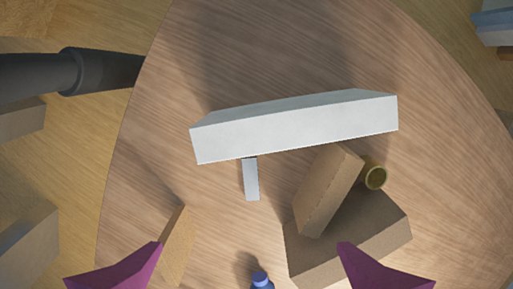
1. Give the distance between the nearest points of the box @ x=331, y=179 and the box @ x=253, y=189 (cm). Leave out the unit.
5.2
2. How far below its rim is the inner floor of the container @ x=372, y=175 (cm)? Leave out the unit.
4.6
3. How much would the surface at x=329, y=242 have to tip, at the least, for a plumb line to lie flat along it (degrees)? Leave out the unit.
0
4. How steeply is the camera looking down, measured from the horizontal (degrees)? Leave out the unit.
74
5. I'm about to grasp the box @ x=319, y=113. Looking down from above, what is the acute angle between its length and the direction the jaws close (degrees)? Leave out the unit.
10
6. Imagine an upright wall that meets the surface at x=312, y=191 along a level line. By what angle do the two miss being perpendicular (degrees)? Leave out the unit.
90
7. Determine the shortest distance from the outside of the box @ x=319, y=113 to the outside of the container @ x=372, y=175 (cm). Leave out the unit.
7.0
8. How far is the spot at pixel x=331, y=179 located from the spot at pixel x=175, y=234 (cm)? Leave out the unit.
23.4
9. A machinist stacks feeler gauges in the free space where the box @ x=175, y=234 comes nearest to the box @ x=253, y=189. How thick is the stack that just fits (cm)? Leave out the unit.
10.5
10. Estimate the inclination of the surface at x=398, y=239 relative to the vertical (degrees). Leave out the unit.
90
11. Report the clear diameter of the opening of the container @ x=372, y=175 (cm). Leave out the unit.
3.3
